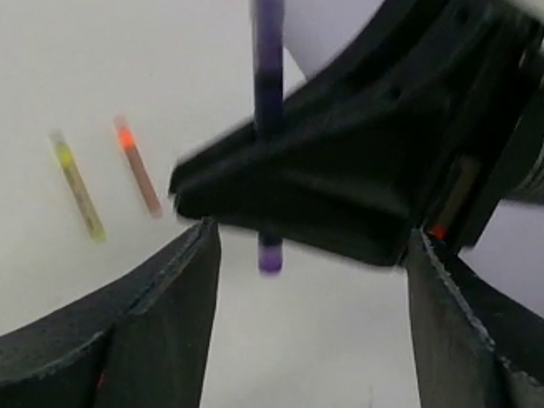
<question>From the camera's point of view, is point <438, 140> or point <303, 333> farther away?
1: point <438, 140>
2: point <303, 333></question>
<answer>2</answer>
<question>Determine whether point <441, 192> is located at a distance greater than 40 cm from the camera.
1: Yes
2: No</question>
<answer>2</answer>
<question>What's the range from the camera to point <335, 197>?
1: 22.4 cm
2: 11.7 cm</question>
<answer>1</answer>
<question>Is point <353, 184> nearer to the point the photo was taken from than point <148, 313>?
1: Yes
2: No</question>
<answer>2</answer>
